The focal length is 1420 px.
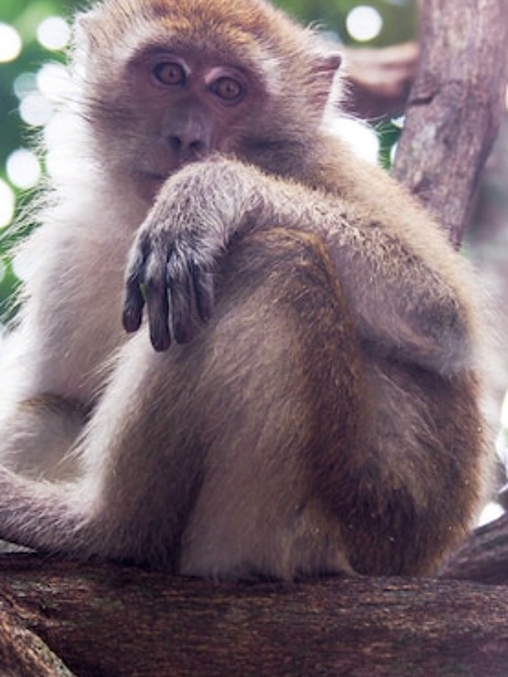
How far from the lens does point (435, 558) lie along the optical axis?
14.1 ft

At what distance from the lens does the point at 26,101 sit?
870cm

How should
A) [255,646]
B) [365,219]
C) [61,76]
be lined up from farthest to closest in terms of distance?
[61,76], [365,219], [255,646]

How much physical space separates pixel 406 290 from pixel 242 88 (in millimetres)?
1182

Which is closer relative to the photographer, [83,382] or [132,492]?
[132,492]

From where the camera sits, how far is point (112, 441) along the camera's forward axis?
3877mm

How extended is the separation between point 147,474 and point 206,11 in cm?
206

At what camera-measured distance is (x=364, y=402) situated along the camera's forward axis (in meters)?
4.06

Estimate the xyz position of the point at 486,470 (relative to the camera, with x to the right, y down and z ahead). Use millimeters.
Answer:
(745, 422, 4566)

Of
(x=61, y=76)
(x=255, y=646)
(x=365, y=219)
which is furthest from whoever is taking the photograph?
(x=61, y=76)

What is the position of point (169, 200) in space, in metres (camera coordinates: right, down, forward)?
(-0.24, -0.39, 4.00)

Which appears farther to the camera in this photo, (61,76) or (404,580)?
(61,76)

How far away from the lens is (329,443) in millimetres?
3921

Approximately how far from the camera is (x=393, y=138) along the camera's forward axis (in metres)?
8.94

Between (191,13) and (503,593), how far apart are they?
2.52 metres

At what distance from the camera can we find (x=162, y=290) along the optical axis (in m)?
3.75

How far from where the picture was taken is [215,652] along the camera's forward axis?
363 centimetres

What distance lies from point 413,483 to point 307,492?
377 millimetres

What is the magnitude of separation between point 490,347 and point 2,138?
5.18m

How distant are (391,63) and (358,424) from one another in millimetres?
3942

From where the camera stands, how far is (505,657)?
365cm

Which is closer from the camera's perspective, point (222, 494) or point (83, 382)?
point (222, 494)

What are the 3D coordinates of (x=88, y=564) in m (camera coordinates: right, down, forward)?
(-0.45, 0.61, 3.85)
